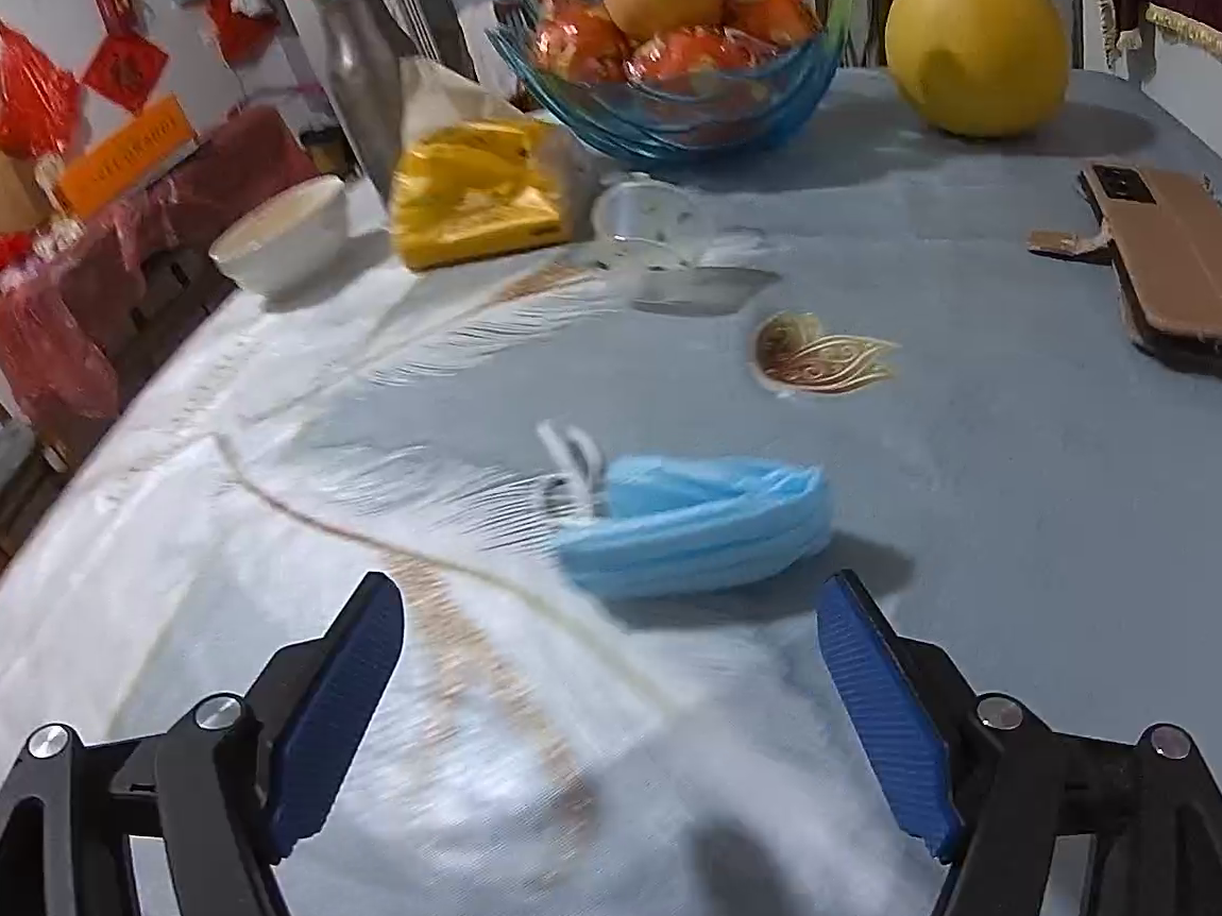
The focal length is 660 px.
<question>depth from camera for the small gold-patterned scrap
Report lengths in cm. Reply in plain English.</question>
<answer>I'd estimate 23.3cm.</answer>
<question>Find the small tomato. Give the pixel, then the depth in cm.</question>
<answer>There isn't a small tomato in this view.</answer>
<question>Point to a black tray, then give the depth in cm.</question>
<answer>I can't tell, because I don't see any black tray.</answer>
<question>Locate a large yellow pomelo and estimate the distance from the camera (cm).</question>
<answer>(977, 38), 28.0cm</answer>
<question>Find a yellow packet and give the pixel.</question>
<answer>(476, 191)</answer>
<question>Find a cloth-covered bench and give the pixel.</question>
<answer>(1087, 535)</answer>
